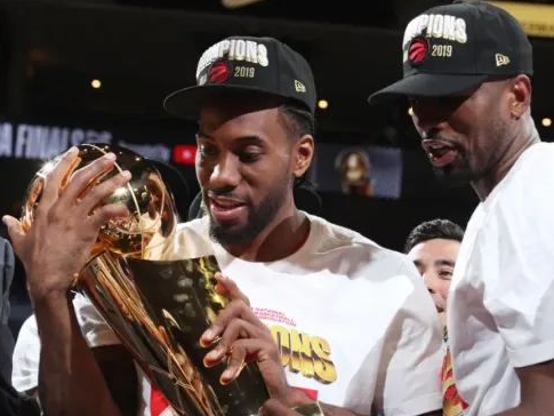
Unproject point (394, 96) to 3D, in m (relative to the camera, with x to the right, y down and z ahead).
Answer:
(0.18, -0.17, 1.45)

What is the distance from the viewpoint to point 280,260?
165 cm

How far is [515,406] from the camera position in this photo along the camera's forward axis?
49.5 inches

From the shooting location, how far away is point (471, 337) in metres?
1.34

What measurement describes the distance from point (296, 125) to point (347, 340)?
38cm

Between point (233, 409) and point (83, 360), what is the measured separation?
9.6 inches

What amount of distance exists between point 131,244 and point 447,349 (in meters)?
0.54

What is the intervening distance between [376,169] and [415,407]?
3.39 ft

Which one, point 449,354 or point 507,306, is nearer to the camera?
point 507,306

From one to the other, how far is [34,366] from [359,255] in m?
0.70

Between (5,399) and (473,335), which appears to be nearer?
(473,335)

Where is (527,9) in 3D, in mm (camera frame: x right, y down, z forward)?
(609, -483, 2309)

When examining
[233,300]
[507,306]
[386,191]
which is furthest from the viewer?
[386,191]

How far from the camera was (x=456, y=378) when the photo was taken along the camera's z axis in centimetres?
139

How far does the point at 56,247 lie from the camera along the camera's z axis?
1.35 metres

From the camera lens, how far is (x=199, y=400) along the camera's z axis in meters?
1.41

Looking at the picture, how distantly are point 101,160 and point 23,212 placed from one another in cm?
14

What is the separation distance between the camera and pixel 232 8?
7.60 feet

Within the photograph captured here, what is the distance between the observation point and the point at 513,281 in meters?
1.23

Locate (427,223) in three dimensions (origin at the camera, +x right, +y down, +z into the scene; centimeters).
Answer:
(38, 4, 240)

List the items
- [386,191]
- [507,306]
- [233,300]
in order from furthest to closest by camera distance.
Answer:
[386,191] → [233,300] → [507,306]

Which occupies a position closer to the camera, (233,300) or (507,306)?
(507,306)

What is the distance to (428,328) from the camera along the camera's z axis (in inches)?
62.9
